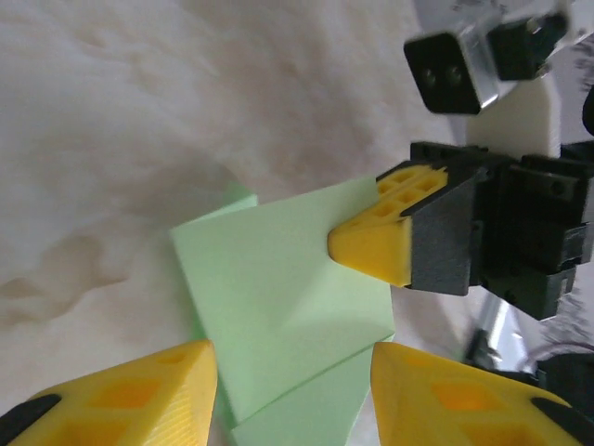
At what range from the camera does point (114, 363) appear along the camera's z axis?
152 millimetres

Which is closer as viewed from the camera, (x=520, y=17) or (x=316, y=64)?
(x=520, y=17)

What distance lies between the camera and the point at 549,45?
0.144 meters

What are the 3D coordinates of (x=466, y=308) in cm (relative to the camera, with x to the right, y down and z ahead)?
(23.7, 11.0, 49.0)

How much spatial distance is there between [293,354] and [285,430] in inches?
1.63

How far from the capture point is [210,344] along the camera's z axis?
8.8 cm

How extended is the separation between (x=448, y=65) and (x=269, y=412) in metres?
0.186

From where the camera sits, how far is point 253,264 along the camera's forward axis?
167 millimetres

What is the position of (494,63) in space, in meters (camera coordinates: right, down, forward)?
(0.086, -0.069, 0.153)

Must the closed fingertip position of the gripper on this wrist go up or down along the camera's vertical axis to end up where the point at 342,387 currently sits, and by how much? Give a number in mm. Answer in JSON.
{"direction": "down", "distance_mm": 52}

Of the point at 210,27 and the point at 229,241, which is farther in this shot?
the point at 210,27

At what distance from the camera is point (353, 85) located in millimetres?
358

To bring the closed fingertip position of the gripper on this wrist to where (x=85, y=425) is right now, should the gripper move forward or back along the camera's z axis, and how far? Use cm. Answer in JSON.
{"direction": "back", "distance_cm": 3.6}

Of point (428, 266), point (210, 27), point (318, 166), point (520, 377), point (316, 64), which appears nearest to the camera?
point (428, 266)

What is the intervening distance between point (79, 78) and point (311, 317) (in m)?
0.154

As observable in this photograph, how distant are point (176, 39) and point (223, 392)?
19.2 cm

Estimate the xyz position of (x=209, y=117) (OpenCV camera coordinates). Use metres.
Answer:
(-0.048, -0.064, 0.214)

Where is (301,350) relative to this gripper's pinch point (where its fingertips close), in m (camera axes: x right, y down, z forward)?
(0.004, 0.028, 0.088)

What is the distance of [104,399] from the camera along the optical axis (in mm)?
67

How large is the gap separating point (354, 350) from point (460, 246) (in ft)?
0.254

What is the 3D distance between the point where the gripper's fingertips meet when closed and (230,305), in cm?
8.0

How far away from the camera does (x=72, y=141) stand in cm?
15.5

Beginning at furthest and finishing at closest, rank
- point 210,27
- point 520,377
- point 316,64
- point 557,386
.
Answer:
1. point 520,377
2. point 557,386
3. point 316,64
4. point 210,27

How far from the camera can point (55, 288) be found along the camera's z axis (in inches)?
5.54

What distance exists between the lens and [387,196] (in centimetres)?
17.6

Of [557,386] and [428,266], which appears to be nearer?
[428,266]

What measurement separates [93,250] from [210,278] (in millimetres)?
50
